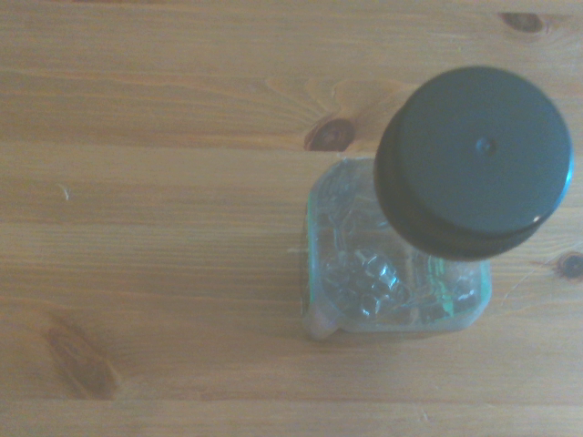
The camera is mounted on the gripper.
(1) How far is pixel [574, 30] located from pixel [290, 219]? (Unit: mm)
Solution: 218 mm
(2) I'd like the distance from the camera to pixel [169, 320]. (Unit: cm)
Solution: 30.3 cm
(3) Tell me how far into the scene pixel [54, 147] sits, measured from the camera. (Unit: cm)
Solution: 32.7 cm
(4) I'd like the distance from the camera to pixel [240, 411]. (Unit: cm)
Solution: 29.2 cm
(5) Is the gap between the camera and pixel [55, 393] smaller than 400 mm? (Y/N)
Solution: Y
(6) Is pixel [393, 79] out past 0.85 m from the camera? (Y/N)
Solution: N
